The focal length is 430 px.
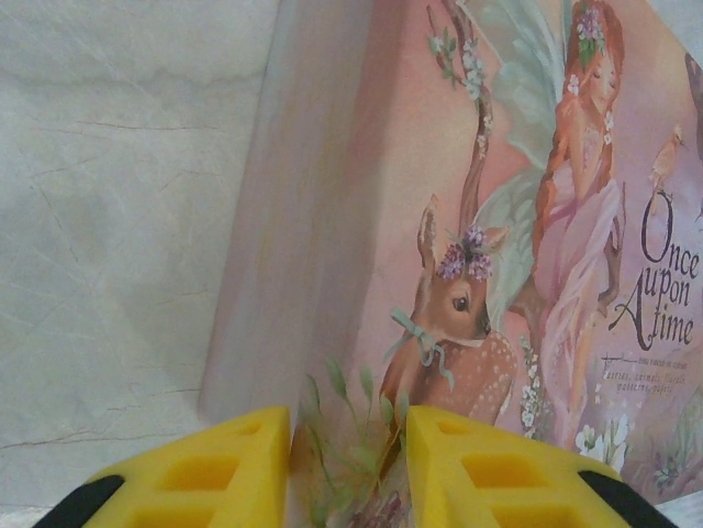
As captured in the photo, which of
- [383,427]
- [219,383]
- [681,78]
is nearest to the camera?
[383,427]

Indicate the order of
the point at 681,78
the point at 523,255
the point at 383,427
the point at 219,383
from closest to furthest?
the point at 383,427, the point at 523,255, the point at 219,383, the point at 681,78

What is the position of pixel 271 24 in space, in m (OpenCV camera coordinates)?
(-0.027, -0.090, 0.160)

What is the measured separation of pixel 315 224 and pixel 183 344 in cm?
7.9

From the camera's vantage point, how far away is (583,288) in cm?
13.4

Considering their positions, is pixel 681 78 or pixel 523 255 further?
pixel 681 78

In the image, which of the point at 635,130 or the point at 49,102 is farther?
the point at 635,130

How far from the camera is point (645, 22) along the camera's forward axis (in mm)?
143

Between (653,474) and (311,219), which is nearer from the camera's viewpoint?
(311,219)

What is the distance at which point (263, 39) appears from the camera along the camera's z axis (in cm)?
15.8

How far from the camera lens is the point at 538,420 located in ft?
0.410

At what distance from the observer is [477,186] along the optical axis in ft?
0.334

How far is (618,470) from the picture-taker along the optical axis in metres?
0.155

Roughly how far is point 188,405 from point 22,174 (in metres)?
0.089

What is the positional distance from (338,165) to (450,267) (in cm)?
3.4

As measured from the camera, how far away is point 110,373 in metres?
0.138

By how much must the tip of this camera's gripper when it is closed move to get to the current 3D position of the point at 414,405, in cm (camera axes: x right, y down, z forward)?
(1.4, -0.5, 0.1)

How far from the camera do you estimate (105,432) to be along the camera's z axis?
5.43 inches

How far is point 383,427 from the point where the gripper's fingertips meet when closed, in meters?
0.008

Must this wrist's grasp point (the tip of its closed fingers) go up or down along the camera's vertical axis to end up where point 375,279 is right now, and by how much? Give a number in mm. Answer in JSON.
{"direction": "up", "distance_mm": 32}

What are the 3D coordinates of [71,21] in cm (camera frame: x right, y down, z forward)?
(-8.1, -7.2, 12.6)

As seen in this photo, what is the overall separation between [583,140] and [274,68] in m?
0.104

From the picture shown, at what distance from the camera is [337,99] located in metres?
0.101

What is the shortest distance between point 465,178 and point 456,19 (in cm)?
3.5

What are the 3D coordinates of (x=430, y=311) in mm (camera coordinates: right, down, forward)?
(19, 10, 95)

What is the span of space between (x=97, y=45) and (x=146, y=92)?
1.8cm

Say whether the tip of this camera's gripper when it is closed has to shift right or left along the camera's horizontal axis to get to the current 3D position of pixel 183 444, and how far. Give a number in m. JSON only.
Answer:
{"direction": "left", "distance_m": 0.028}
